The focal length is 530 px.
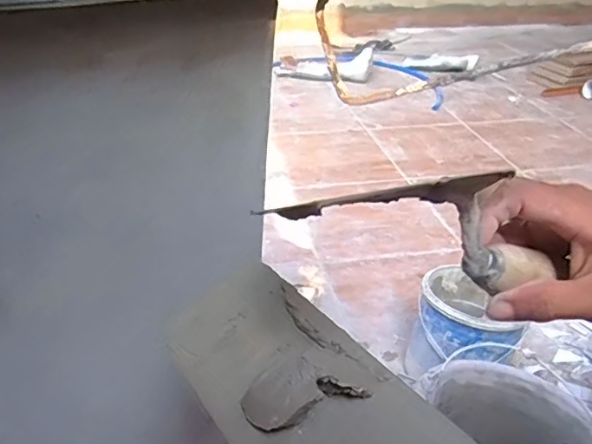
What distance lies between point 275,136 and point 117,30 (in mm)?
1518

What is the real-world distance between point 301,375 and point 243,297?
7.4 cm

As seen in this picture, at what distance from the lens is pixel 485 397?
0.789 m

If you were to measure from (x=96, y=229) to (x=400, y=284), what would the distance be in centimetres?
95.9

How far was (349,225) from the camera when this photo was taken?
1.447 metres

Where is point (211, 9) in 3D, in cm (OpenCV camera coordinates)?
(-4.8, -12.0, 30.6)

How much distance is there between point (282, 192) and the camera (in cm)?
157.8

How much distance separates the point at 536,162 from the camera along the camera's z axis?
5.934 ft

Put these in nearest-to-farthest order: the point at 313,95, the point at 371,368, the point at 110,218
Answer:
1. the point at 371,368
2. the point at 110,218
3. the point at 313,95

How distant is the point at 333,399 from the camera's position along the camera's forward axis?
0.252 metres

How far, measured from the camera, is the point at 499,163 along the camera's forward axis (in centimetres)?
178.6

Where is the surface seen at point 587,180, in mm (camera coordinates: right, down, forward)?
(880, -121, 1730)

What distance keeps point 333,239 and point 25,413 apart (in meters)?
1.022

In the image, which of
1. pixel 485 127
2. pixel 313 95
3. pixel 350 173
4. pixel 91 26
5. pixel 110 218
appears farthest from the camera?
pixel 313 95

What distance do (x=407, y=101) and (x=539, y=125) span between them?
0.472 meters

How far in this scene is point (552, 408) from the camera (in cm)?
74.6

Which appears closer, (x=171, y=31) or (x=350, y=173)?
(x=171, y=31)

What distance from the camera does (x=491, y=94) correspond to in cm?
221.3

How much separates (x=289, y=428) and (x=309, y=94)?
203.4 centimetres

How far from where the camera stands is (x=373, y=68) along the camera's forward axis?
7.838 feet

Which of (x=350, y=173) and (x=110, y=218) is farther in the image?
(x=350, y=173)

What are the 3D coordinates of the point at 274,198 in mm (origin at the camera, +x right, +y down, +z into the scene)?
(-66, -67, 1546)
